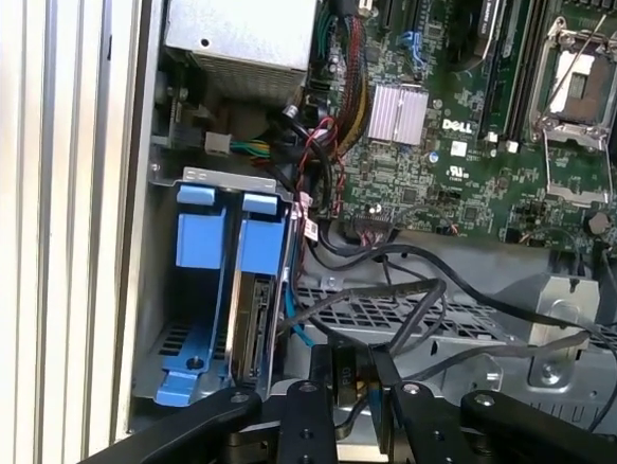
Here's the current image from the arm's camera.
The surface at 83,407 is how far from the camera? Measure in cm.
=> About 36.4 centimeters from the camera.
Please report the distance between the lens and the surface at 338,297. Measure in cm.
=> The camera is 34.7 centimeters from the surface at 338,297.
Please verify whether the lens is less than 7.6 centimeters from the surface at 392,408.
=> nope
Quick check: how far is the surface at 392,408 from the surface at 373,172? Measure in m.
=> The distance is about 0.267 meters.
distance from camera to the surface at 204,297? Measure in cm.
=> Depth: 35.3 centimeters.
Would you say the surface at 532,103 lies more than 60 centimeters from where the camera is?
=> nope
